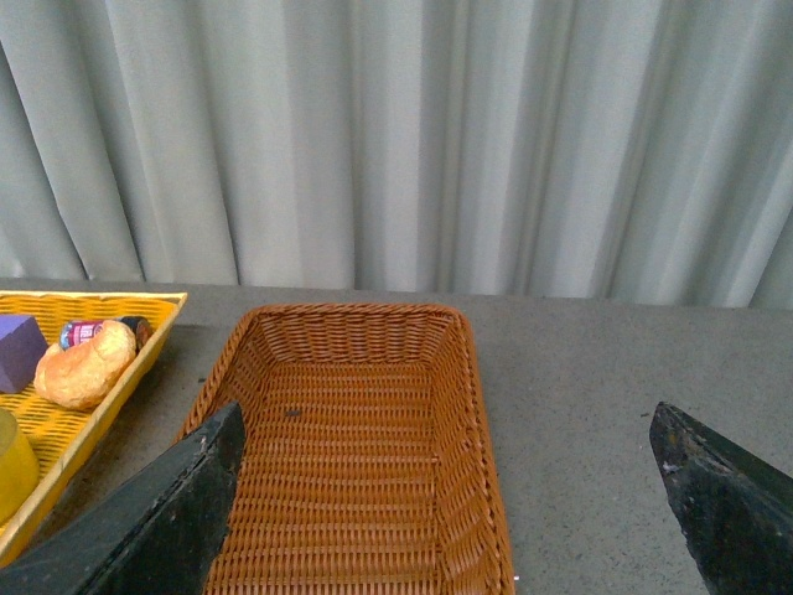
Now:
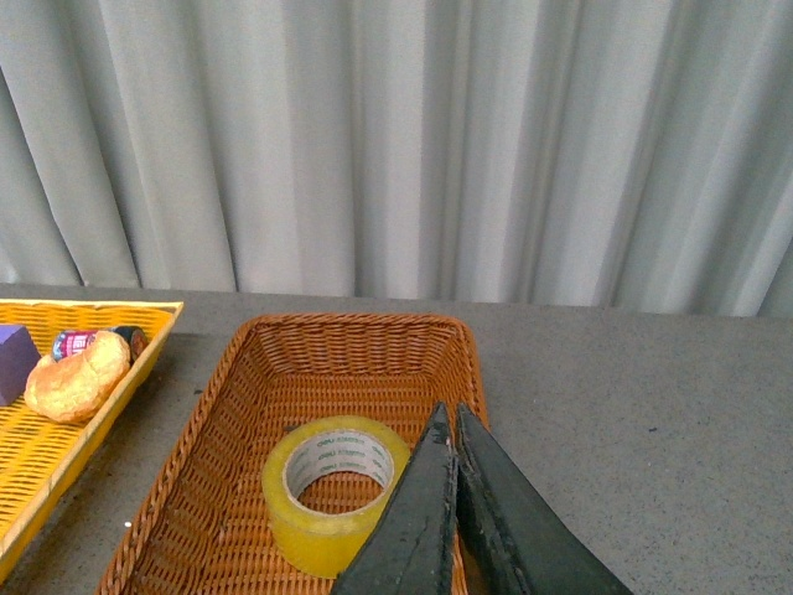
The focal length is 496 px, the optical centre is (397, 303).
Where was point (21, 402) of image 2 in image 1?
[30, 389]
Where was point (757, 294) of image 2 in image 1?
[749, 285]
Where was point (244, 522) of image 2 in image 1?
[249, 501]
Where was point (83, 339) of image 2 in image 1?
[90, 328]
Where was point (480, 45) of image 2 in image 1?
[476, 41]
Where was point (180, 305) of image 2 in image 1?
[183, 296]
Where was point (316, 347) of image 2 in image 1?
[317, 336]
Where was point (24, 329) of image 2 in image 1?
[32, 319]
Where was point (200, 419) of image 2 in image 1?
[205, 403]
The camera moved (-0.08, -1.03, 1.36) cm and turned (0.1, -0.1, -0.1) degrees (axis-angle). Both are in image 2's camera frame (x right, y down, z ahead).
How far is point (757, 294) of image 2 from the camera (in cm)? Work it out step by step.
In image 1: (749, 285)
Lens distortion: small
With the camera's turn undone = (749, 285) rotated by (-0.1, 0.1, 0.1) degrees = (750, 286)
Parallax in y = 286 - 294 = -8 px, too small to triangulate
Depth ≈ 66.0 cm
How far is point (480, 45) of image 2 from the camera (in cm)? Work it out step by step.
In image 1: (476, 41)
Lens distortion: small
With the camera's turn undone = (476, 41) rotated by (-0.1, 0.1, 0.1) degrees = (477, 42)
Parallax in x = 477 - 480 = -3 px, too small to triangulate
Depth ≈ 56.3 cm
